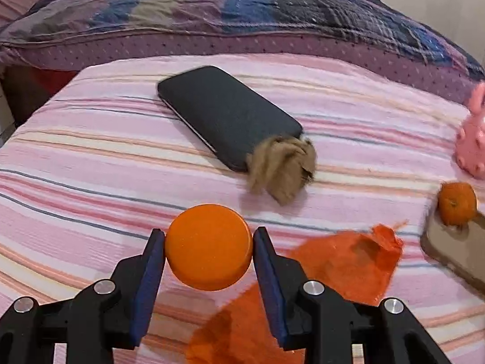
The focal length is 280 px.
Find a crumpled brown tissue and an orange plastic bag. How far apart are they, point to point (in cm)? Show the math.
Crumpled brown tissue: at (281, 165), depth ≈ 18.0 cm
Orange plastic bag: at (249, 351), depth ≈ 11.6 cm
Gap across the image ≈ 9.8 cm
Depth gap = 18.0 - 11.6 = 6.4 cm
Distance = √(gap across the image² + depth gap²) = √(9.8² + 6.4²) = 11.7 cm
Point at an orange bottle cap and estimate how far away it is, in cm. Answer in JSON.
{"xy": [208, 252], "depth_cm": 11.2}
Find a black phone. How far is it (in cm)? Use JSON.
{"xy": [225, 116], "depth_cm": 24.6}
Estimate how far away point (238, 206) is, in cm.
19.0
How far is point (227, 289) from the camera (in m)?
0.144
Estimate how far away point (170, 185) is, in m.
0.203
